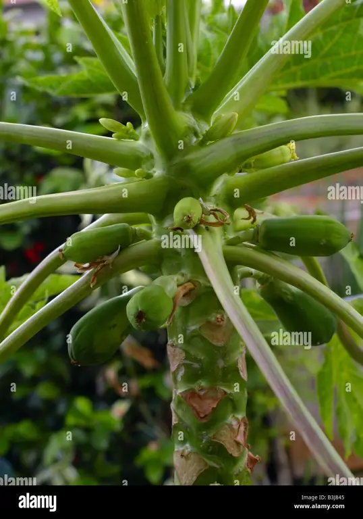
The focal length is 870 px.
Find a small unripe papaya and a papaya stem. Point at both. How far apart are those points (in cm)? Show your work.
Small unripe papaya: pixel (302, 235), depth ≈ 88.8 cm
Papaya stem: pixel (266, 353), depth ≈ 76.9 cm
Difference in the image plane ≈ 11.8 cm
Depth difference = 88.8 − 76.9 = 11.9 cm
Distance = √(difference in the image plane² + depth difference²) = √(11.8² + 11.9²) = 16.8 cm
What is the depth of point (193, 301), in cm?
91.1
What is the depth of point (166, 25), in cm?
94.7
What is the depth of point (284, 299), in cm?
93.1
